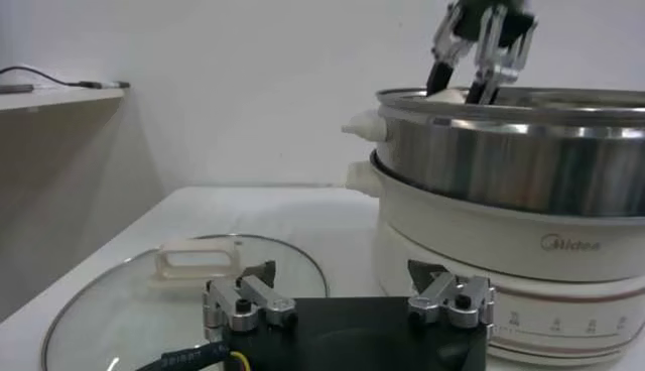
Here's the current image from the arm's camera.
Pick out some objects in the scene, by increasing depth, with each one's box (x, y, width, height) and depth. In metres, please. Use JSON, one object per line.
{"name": "white electric steamer pot", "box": [344, 88, 301, 278], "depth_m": 0.225}
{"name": "glass pot lid", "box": [41, 235, 288, 136], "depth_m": 0.364}
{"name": "white shelf", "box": [0, 88, 124, 24], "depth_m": 0.502}

